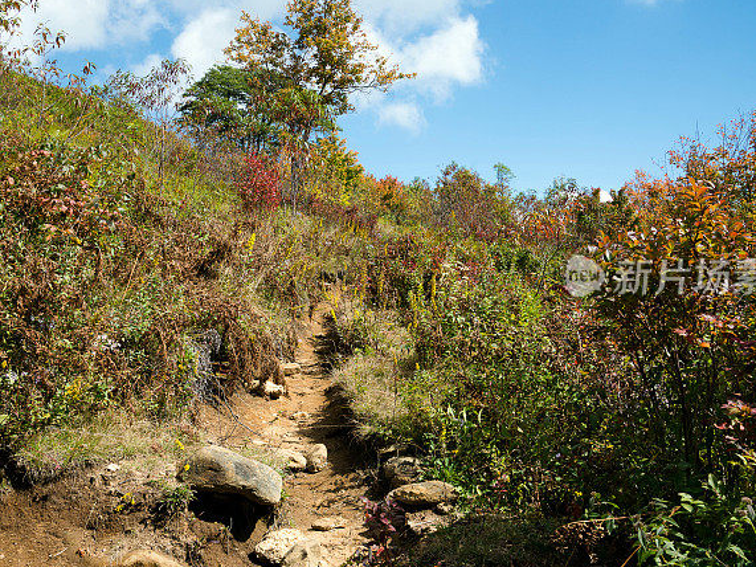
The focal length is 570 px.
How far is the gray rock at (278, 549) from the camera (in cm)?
410.5
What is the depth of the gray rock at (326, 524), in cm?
439.3
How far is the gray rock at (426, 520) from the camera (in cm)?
384.0
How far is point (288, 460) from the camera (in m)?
5.21
